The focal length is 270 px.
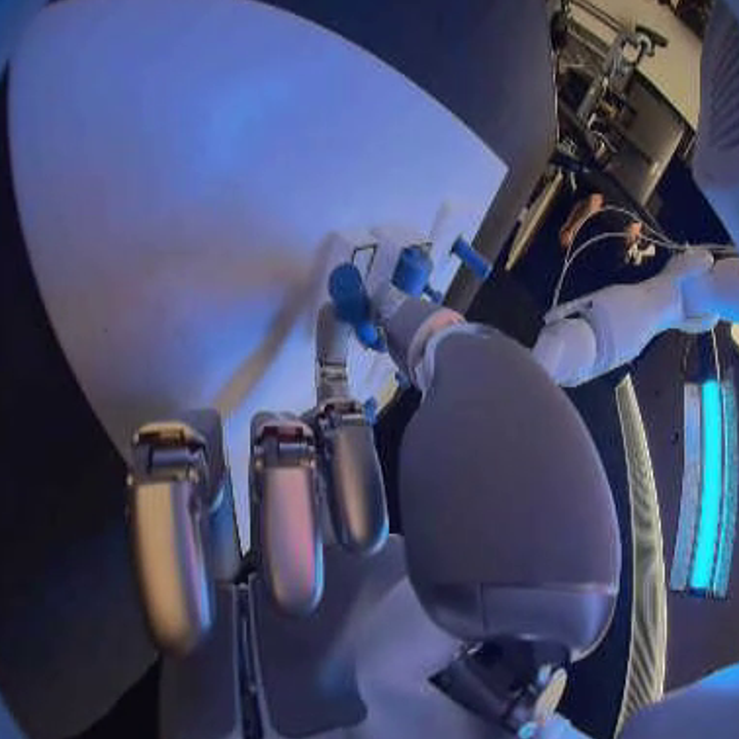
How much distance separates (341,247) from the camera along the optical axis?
12.4 cm

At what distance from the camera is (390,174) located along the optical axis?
12.5cm

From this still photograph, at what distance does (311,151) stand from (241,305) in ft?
0.184

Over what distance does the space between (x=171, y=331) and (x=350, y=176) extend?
8.9 cm

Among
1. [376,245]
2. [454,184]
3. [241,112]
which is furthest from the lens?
[454,184]

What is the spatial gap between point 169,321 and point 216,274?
0.070ft

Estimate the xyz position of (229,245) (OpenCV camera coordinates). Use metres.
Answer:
(-0.049, -0.035, 0.082)

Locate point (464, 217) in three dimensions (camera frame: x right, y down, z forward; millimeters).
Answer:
(97, -127, 246)

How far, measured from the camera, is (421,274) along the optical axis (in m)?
0.153

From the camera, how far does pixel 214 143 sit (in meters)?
0.058

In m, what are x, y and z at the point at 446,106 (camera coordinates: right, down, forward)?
(0.043, -0.123, 0.121)

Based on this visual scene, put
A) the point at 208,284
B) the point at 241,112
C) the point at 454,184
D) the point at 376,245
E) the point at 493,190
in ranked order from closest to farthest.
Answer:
the point at 241,112 → the point at 208,284 → the point at 376,245 → the point at 454,184 → the point at 493,190

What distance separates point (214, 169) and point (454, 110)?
0.465ft

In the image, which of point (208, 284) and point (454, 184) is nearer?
point (208, 284)

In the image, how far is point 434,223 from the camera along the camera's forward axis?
0.655 ft

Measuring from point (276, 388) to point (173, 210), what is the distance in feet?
0.356

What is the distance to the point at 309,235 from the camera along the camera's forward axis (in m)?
0.110

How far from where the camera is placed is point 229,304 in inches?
3.77

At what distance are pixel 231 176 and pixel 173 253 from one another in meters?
0.026

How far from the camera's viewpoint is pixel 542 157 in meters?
0.408

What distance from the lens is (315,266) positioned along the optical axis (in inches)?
4.92

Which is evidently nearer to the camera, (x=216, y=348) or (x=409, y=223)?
(x=216, y=348)

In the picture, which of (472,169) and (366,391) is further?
(366,391)
